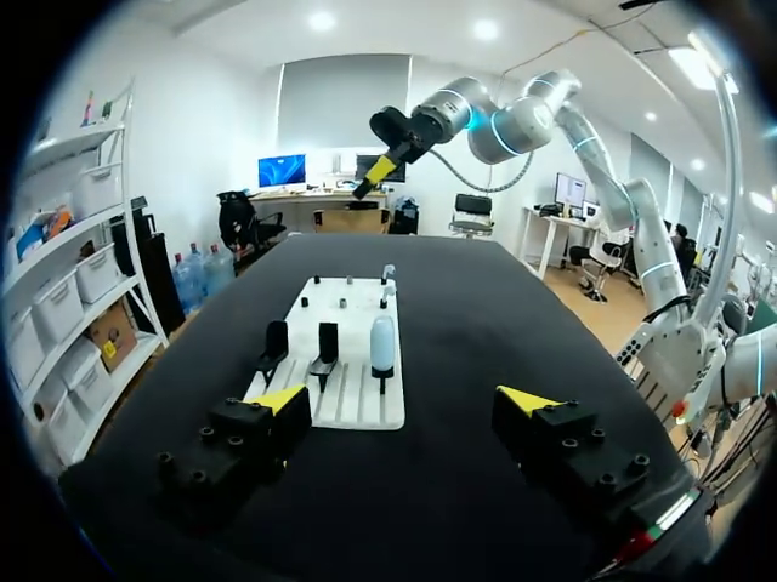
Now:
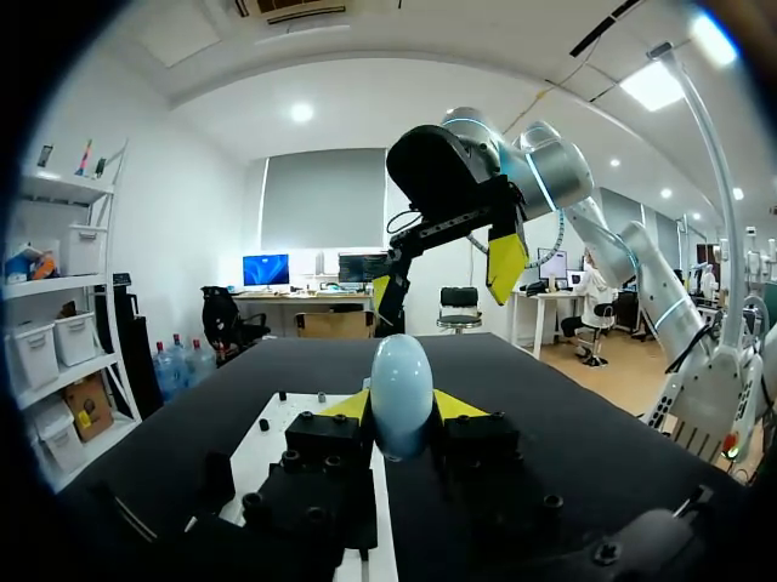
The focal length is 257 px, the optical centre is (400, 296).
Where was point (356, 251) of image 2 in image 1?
[373, 151]
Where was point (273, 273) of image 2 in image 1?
[289, 173]
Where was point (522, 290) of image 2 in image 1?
[536, 209]
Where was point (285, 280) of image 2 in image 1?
[302, 179]
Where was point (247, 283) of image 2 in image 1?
[262, 184]
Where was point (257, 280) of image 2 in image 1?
[273, 181]
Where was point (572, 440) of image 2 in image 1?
[542, 340]
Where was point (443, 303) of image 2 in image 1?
[457, 209]
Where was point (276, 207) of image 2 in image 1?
[292, 109]
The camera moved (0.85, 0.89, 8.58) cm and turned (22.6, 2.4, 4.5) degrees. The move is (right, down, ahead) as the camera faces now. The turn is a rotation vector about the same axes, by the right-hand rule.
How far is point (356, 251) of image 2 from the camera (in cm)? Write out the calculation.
Same point in image 1: (373, 151)
Lens distortion: too large to triangulate
Estimated depth ≈ 270.0 cm
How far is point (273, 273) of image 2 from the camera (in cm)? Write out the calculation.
Same point in image 1: (289, 173)
Lens distortion: too large to triangulate
Estimated depth ≈ 249.8 cm
